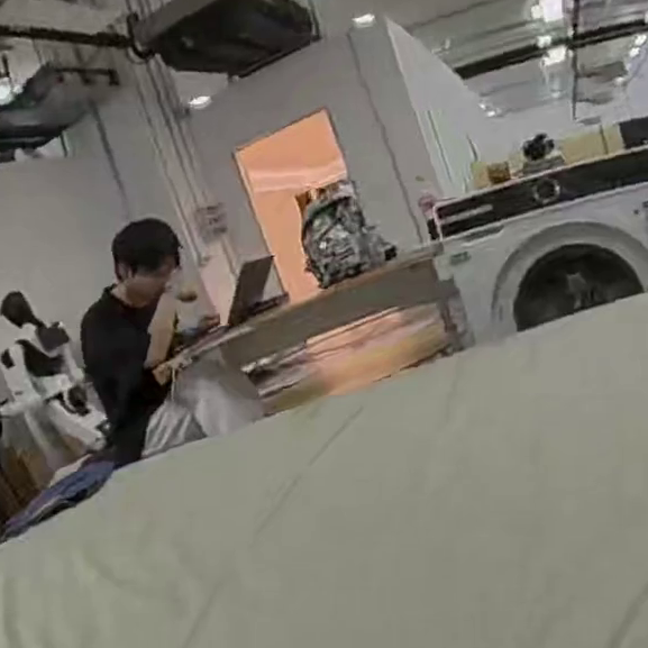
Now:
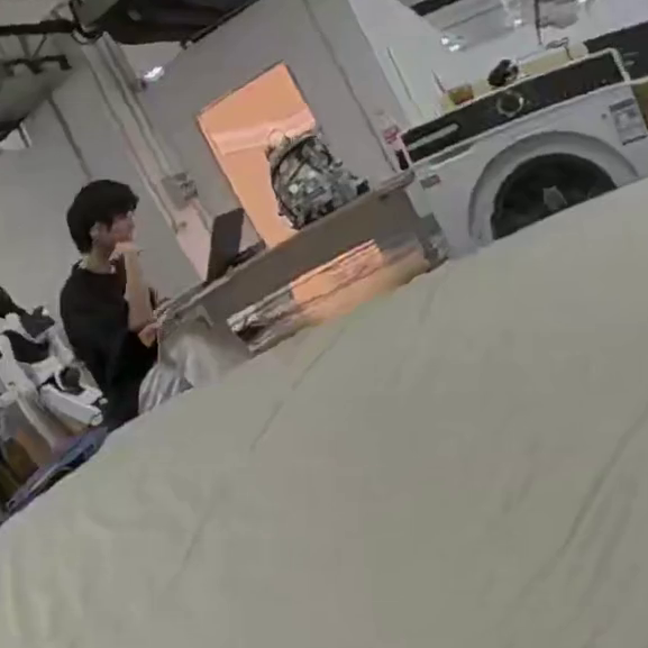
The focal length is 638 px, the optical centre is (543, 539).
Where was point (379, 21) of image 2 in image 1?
[422, 80]
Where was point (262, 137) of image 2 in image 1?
[295, 181]
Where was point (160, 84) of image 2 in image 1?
[203, 114]
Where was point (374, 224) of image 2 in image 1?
[399, 290]
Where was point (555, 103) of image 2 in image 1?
[590, 194]
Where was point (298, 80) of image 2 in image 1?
[336, 128]
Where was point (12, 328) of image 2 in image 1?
[28, 338]
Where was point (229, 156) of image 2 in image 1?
[261, 196]
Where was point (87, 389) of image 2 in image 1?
[92, 411]
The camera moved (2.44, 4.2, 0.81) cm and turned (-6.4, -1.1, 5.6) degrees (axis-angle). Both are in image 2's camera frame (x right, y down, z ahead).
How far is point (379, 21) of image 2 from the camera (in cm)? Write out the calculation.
Same point in image 1: (422, 80)
Lens distortion: too large to triangulate
Depth: about 519.6 cm
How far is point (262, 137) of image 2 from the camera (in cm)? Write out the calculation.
Same point in image 1: (295, 181)
Lens distortion: too large to triangulate
Depth: about 541.1 cm
